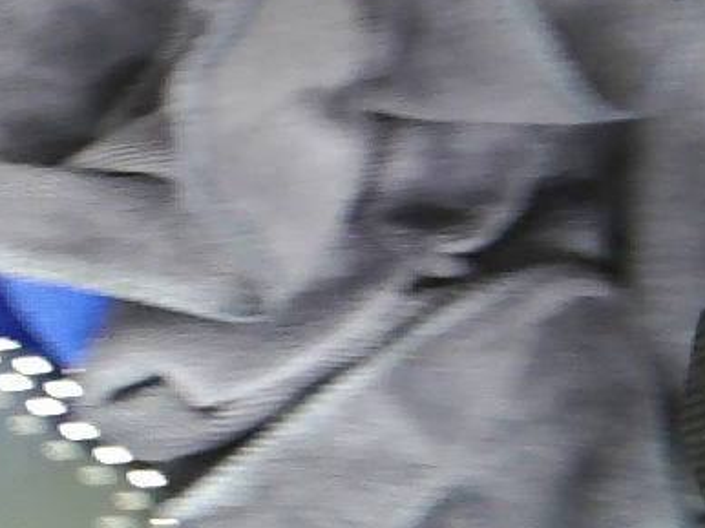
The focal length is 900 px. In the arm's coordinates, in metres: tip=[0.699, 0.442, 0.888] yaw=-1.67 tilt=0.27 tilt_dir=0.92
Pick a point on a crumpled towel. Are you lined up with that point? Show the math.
Crumpled towel: at (351, 108)
Where the gripper would land: (421, 183)
Offset right in the image ≈ -0.014 m
Offset up in the image ≈ 0.022 m
Image right, in the arm's axes = (cos(yaw), sin(yaw)) = (cos(-1.67), sin(-1.67)) = (-0.099, -0.995)
Image up, in the arm's axes = (-sin(yaw), cos(yaw)) = (0.995, -0.099)
Move = offset right × image right + offset up × image up = -0.014 × (-0.099, -0.995) + 0.022 × (0.995, -0.099) = (0.023, 0.012) m
Goal = tip + move = (0.699, 0.442) + (0.023, 0.012) = (0.722, 0.454) m
Distance to move = √(0.023² + 0.012²) = 0.026 m
Lined up (within 0.02 m)? 0.026 ≥ 0.02, so no
